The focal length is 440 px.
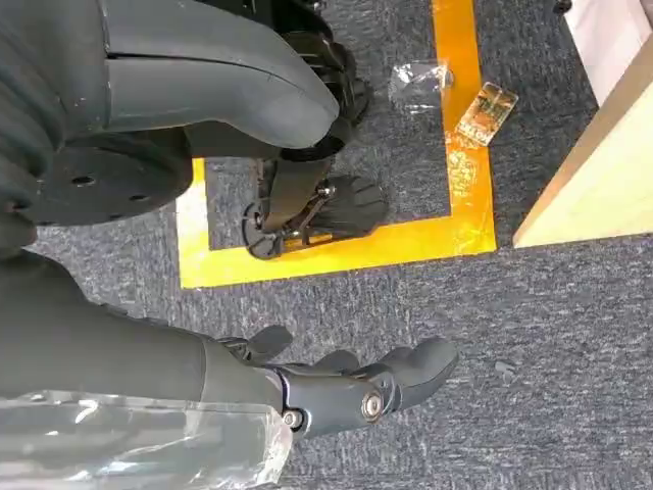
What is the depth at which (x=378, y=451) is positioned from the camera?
2.141 feet

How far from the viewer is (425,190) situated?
669mm

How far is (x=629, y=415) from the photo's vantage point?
556mm

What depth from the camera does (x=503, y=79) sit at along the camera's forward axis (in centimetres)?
65.1

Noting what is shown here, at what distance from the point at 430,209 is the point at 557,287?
208 mm

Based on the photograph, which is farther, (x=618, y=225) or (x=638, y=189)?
(x=618, y=225)

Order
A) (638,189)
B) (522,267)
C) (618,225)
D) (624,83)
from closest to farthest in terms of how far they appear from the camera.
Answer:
1. (624,83)
2. (638,189)
3. (618,225)
4. (522,267)

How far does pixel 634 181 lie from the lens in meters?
0.27

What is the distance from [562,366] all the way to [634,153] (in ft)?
1.50

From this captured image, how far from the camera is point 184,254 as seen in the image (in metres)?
0.79

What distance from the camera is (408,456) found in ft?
2.09

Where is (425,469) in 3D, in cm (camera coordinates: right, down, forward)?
(14.4, 32.4, 62.8)

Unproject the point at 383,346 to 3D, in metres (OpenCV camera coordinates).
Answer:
(0.086, 0.154, 0.667)

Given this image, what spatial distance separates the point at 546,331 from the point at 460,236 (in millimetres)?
176

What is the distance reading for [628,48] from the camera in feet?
1.66

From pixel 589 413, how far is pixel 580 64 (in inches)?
19.19

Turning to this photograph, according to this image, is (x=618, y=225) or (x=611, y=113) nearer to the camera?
(x=611, y=113)

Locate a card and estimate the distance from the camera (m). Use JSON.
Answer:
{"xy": [486, 109], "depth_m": 0.653}
